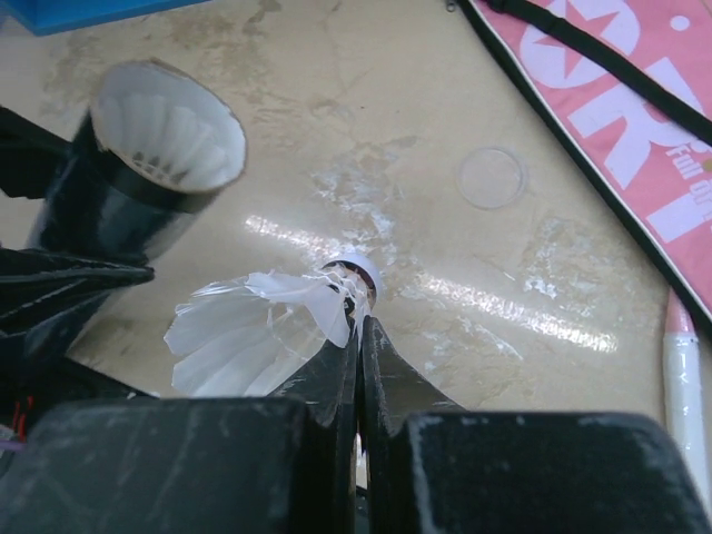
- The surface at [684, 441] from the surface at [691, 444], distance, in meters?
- 0.005 meters
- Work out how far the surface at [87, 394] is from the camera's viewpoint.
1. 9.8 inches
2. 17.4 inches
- 2.
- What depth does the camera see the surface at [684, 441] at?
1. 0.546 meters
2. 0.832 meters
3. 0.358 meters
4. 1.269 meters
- 3.
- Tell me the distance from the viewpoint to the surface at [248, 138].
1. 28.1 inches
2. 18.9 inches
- 2.
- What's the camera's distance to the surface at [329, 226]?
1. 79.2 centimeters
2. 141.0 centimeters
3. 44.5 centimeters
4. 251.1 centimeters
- 3.
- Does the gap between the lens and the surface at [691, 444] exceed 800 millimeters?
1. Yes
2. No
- 2.
